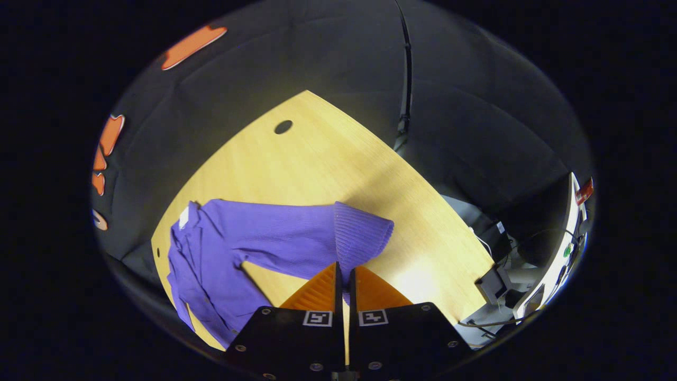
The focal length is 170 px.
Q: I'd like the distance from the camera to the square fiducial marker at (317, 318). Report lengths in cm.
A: approximately 6.0 cm
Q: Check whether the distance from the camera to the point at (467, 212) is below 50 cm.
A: no
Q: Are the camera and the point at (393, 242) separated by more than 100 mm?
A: yes
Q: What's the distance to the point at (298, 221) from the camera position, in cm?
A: approximately 29.1 cm
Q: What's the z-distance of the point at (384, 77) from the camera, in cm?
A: approximately 48.2 cm
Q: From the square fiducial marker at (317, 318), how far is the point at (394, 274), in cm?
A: approximately 20.4 cm
